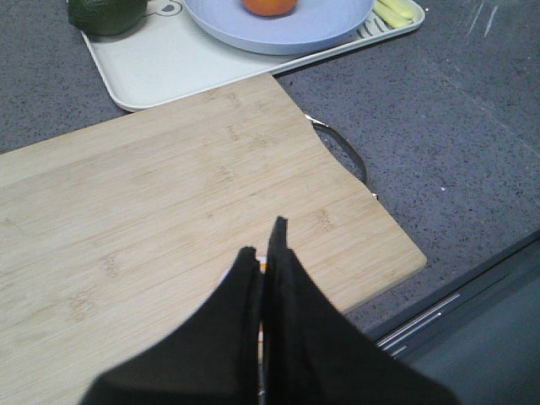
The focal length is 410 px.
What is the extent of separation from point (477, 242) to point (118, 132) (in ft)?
1.013

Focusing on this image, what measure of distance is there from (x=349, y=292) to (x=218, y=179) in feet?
0.439

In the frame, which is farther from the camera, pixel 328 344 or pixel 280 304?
pixel 280 304

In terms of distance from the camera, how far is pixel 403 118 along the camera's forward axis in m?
0.408

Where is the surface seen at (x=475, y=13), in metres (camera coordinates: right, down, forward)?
(0.261, -0.216, 0.531)

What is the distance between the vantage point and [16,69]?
43.2cm

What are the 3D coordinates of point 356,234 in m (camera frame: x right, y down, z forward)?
(0.064, 0.037, 0.308)

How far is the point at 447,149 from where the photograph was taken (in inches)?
15.14

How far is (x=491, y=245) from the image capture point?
324mm

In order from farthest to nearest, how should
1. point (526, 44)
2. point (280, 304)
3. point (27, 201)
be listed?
point (526, 44) → point (27, 201) → point (280, 304)

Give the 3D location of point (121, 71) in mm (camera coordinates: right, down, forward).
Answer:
(-156, -117, 433)

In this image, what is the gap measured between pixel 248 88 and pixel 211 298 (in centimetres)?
34.0

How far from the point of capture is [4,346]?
0.821ft

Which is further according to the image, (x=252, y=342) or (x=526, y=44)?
(x=526, y=44)

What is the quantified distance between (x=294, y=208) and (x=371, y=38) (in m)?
0.258

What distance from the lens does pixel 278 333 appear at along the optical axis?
86 mm

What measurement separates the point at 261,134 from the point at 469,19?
341 mm

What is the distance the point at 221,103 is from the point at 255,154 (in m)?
0.072

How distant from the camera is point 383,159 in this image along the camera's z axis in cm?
37.5

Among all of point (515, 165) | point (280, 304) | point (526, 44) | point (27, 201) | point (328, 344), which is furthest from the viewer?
point (526, 44)

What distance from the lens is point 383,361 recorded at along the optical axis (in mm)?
64

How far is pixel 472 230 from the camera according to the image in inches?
13.06

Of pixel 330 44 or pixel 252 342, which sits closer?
pixel 252 342
